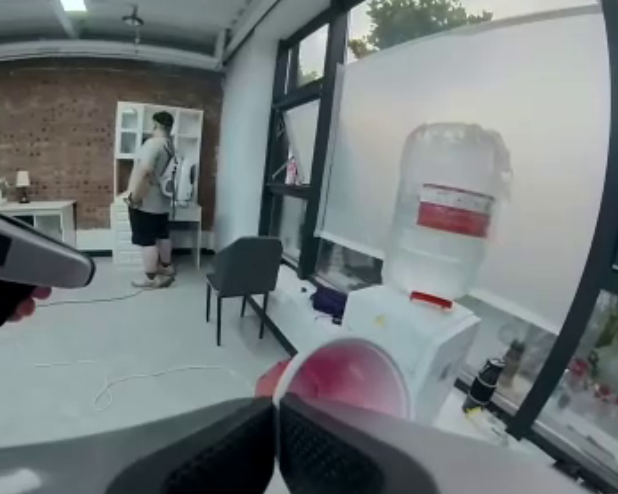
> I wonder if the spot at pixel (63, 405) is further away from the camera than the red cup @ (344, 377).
Yep.
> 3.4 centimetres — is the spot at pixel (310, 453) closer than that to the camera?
Nope.
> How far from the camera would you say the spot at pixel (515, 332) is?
I'd say 105.9 centimetres.
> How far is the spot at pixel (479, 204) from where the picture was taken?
Looks like 57.4 centimetres.
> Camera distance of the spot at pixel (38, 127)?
Maybe 210.2 centimetres.
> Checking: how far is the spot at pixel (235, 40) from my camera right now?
260.0 centimetres, roughly.
